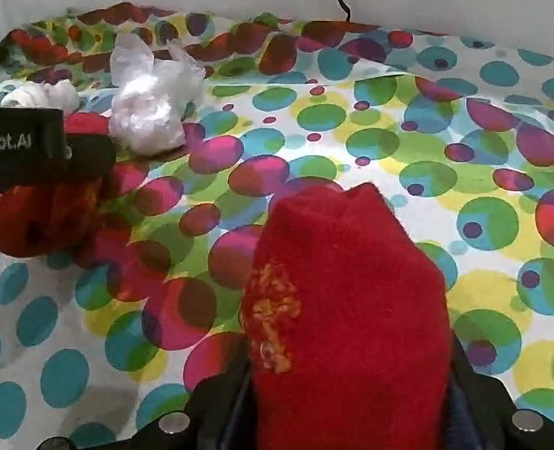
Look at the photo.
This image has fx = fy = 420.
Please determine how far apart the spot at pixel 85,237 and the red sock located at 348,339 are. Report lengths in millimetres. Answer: 149 mm.
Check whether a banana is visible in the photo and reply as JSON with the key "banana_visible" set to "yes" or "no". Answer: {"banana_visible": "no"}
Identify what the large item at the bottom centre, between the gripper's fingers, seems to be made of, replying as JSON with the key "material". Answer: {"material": "fabric"}
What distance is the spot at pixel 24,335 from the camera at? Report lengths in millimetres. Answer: 155 mm.
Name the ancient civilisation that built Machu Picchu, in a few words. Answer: The Inca
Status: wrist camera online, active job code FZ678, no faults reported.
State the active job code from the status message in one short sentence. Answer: The active job code is FZ678.
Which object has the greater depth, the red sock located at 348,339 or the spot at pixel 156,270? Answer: The spot at pixel 156,270.
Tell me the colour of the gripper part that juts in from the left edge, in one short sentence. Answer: The gripper part at the left edge is black.
